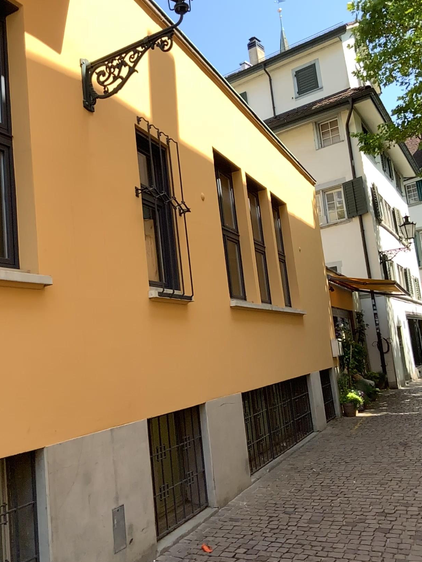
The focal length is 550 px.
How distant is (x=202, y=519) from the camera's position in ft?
16.4

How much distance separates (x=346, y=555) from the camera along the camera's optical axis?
13.1 feet

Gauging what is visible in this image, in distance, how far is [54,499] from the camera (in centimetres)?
351

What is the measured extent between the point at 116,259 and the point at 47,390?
1335 millimetres

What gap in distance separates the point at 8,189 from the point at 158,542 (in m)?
2.96

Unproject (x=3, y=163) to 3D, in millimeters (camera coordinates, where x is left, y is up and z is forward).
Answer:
(1450, 820, 3803)

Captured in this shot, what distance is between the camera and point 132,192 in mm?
4886

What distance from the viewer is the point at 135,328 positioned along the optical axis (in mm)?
4608

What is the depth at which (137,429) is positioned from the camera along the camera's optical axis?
434 centimetres

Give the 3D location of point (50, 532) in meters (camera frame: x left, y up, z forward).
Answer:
(0.99, -1.55, 3.42)

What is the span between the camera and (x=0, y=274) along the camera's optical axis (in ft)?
10.8

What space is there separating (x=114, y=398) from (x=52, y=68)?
254 centimetres

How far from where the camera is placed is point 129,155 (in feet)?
16.1

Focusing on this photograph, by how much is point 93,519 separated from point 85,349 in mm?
1142

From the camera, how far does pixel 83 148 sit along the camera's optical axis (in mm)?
4316

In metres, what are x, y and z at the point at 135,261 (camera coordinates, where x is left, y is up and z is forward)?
(0.66, 0.17, 4.77)

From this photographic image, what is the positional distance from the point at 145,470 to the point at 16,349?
1.66 m
